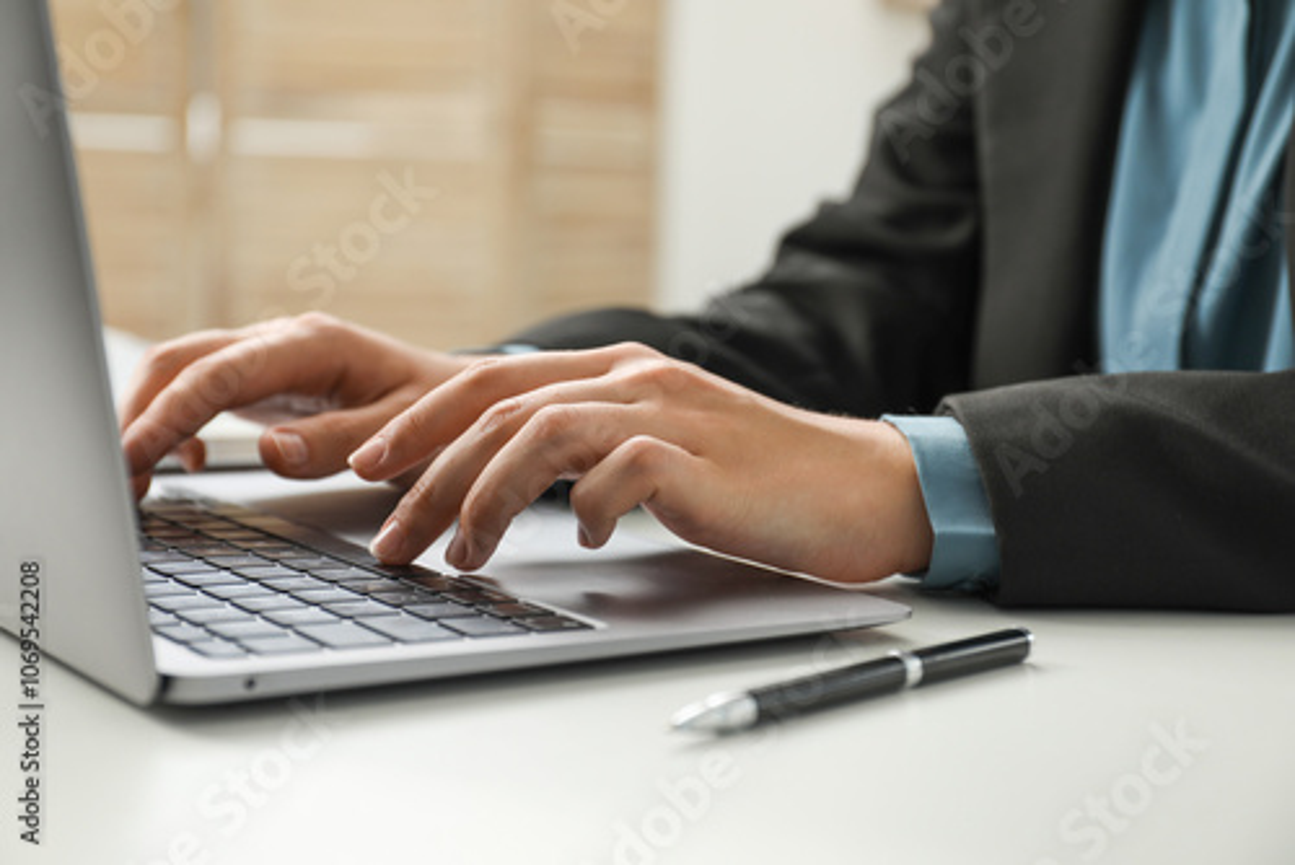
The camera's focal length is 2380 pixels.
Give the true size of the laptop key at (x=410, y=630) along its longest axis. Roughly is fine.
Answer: Around 3 cm
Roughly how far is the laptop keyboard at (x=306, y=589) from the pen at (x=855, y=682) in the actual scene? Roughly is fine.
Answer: Around 16 cm
